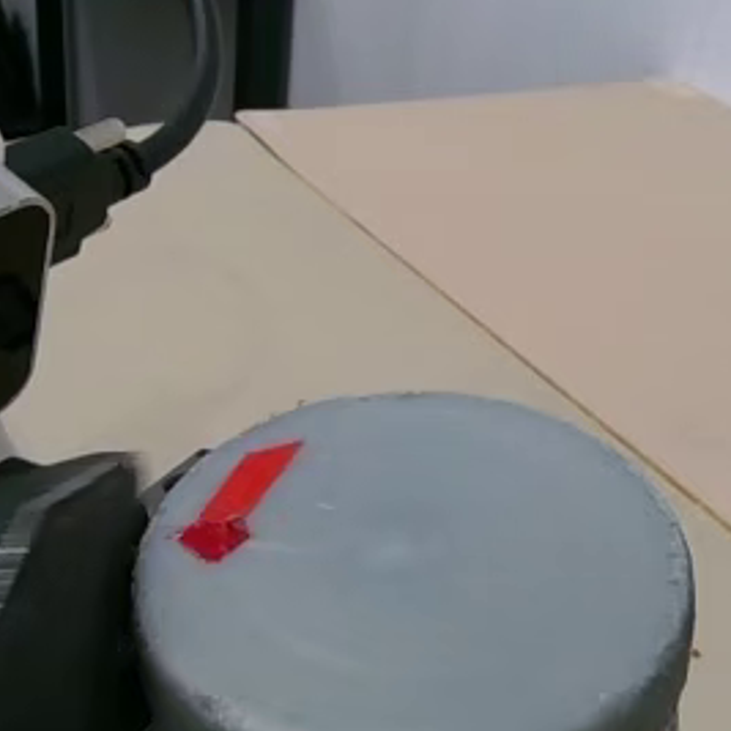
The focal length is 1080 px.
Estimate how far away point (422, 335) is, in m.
0.474
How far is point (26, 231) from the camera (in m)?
0.143
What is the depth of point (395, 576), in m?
0.087
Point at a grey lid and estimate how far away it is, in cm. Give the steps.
Pixel: (409, 557)
Edge pixels: (140, 624), (691, 624)
Size in the image = 691 − 140 = 551 px
Actual size ≈ 4.3 cm
Depth = focal length × actual size ÷ size in the image = 1080 × 4.3 ÷ 551 = 8.4 cm
